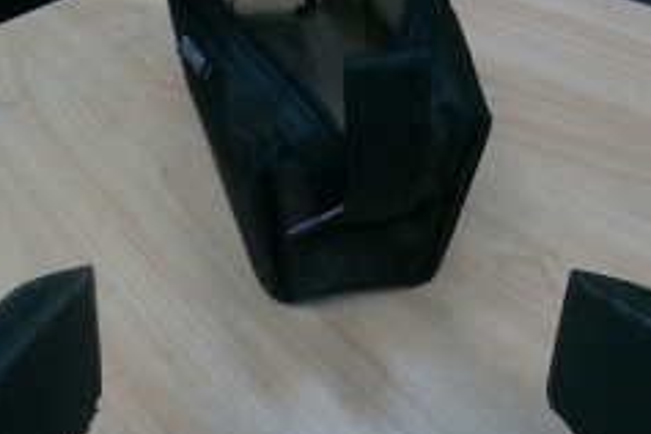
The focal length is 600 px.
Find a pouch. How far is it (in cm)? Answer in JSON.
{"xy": [330, 124], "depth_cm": 14.7}
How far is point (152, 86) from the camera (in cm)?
28.3
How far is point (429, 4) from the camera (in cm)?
15.8
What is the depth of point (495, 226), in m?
0.206
